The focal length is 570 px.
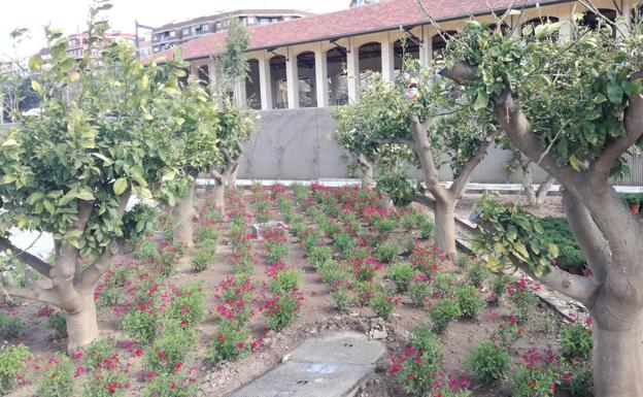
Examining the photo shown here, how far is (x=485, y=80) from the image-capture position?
3.38m

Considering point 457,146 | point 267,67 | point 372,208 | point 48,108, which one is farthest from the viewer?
point 267,67

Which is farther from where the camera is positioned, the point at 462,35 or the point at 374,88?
the point at 374,88

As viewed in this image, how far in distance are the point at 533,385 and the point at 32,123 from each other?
14.9ft

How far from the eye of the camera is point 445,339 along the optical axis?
5.60 metres

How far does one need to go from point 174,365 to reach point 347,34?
20376 mm

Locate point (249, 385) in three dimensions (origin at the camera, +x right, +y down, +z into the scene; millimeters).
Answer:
(-602, 1567, 4797)

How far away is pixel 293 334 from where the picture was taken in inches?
230

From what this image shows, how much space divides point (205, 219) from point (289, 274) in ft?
17.0

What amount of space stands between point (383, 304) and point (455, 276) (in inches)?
77.1

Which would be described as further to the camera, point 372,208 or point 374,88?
point 372,208

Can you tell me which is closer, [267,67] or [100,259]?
[100,259]

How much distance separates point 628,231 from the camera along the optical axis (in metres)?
3.89

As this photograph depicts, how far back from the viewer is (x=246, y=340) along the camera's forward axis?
17.9 ft

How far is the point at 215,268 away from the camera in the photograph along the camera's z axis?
8453 mm

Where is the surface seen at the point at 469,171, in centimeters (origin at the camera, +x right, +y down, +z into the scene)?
(216, -39, 832)

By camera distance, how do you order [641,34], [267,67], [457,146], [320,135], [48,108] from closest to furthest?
[641,34] → [48,108] → [457,146] → [320,135] → [267,67]

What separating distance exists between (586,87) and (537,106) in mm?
497

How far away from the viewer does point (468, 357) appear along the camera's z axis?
4840 mm

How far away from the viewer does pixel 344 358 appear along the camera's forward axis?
5191 mm

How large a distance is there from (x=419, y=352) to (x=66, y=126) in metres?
3.59

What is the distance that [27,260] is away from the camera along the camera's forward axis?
5.47 meters

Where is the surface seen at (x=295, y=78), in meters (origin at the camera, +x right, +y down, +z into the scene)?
(-1.27, -5.78, 27.62)
